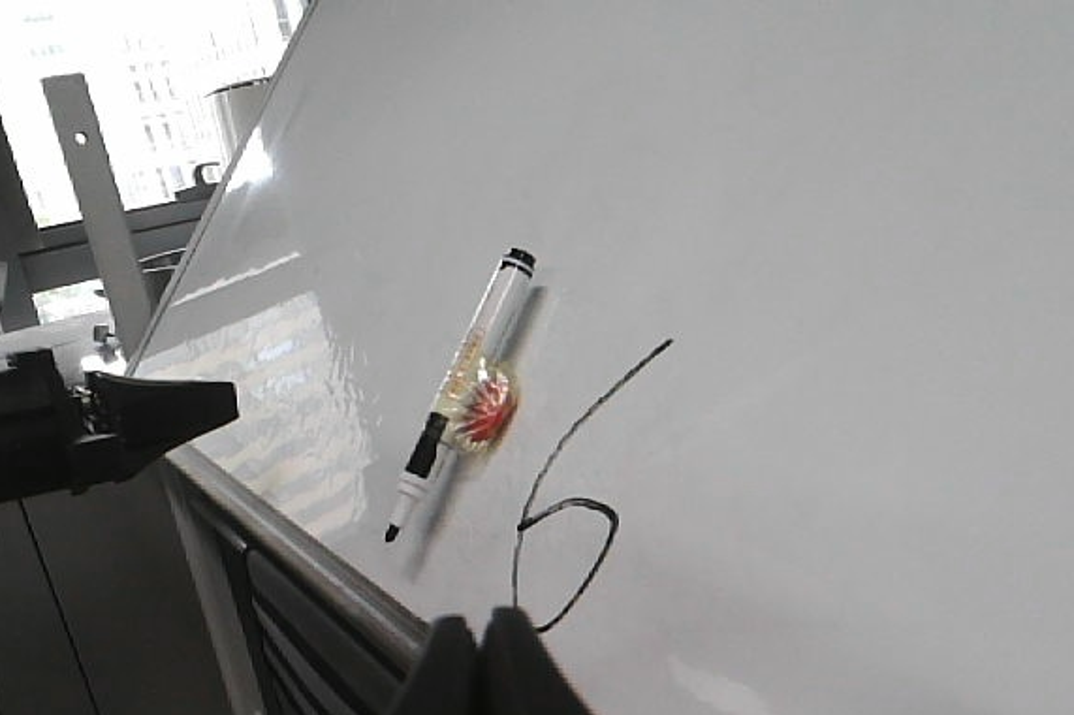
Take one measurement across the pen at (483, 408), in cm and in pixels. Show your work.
True size ~ 3.2 cm
Opposite edges: (440, 388), (507, 420)
Size in pixels = sqrt((507 - 440)**2 + (420 - 388)**2) = 74 px
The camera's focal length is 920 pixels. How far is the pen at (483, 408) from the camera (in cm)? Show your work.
Distance = focal length * true size / size in pixels = 920 * 3.2 / 74 = 39.8 cm
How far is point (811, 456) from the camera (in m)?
0.27
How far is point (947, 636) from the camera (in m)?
0.22
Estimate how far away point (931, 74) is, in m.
0.29
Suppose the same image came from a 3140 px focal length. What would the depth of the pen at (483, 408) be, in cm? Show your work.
Distance = focal length * true size / size in pixels = 3140 * 3.2 / 74 = 135.8 cm
